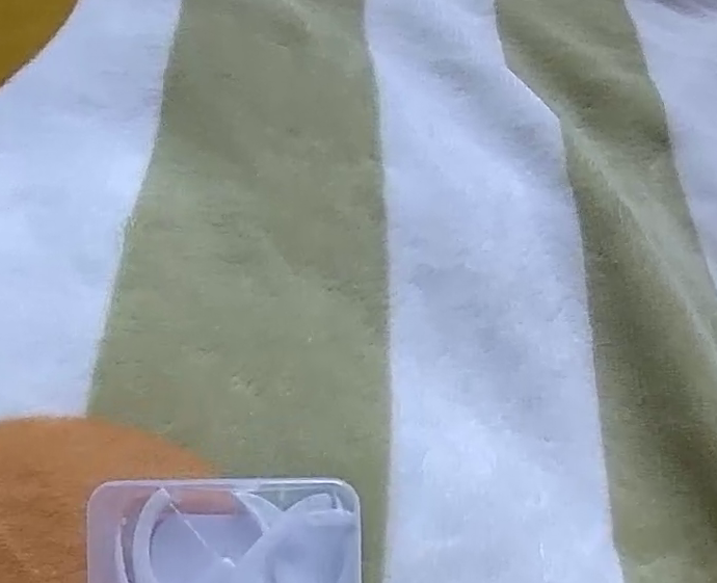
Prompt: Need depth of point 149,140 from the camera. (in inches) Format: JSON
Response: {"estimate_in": 7.5}

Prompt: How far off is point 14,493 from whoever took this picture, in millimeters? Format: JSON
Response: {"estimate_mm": 126}

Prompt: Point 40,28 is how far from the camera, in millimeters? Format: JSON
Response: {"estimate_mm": 218}

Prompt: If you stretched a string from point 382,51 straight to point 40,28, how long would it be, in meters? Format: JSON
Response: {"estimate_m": 0.132}

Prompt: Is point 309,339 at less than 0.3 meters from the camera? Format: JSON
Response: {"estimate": true}

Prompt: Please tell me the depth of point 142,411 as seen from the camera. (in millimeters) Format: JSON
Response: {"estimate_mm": 140}

